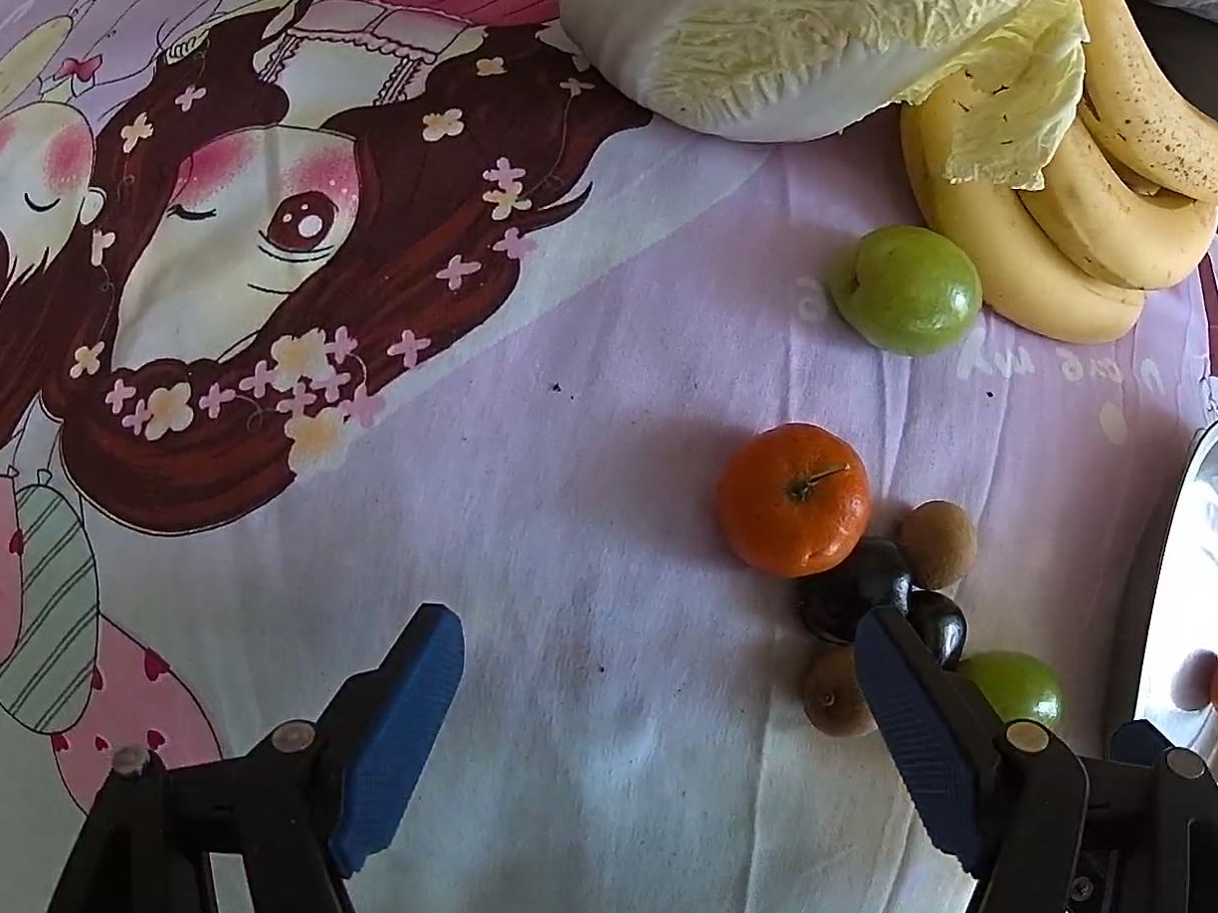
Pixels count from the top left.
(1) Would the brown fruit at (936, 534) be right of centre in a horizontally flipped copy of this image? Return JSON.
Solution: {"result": "no"}
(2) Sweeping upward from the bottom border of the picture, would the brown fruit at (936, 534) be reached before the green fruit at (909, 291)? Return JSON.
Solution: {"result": "yes"}
